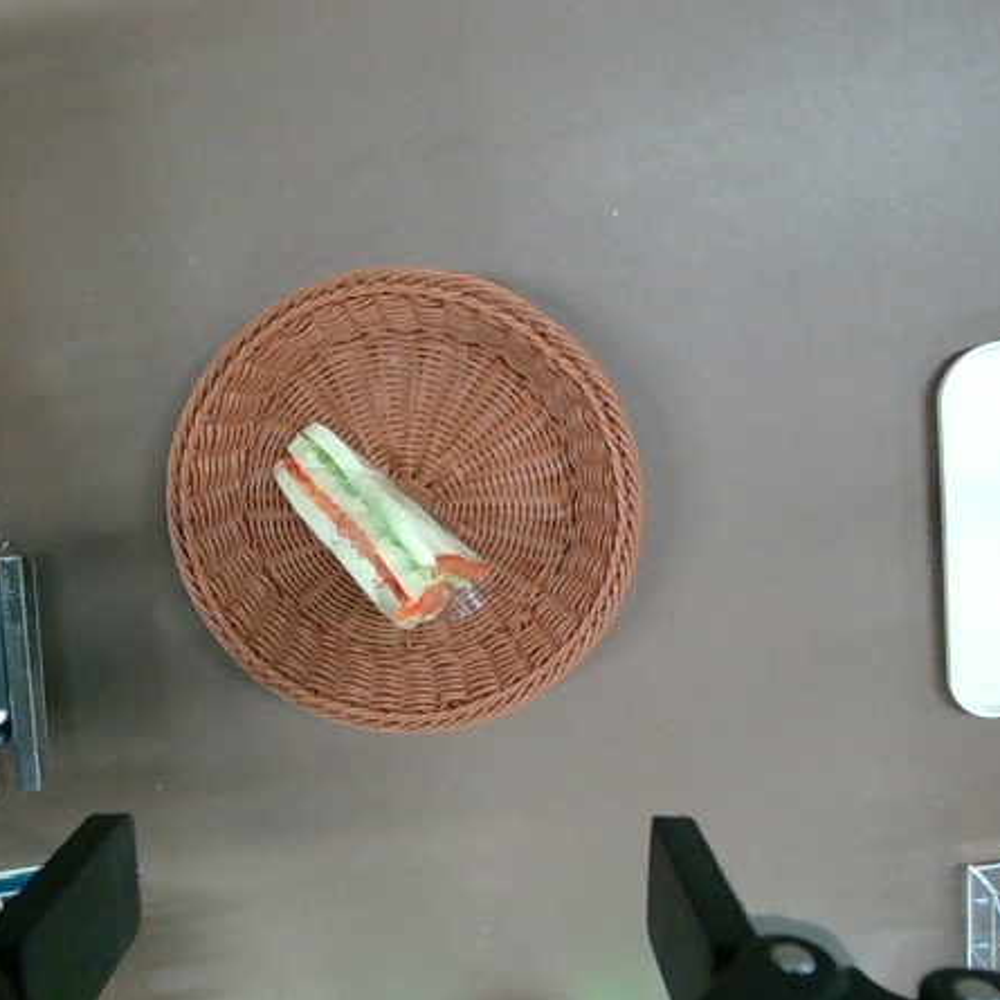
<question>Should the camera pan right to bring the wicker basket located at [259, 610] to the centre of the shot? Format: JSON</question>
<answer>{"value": "no"}</answer>
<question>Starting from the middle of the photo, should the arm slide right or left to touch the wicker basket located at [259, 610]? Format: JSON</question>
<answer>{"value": "left"}</answer>
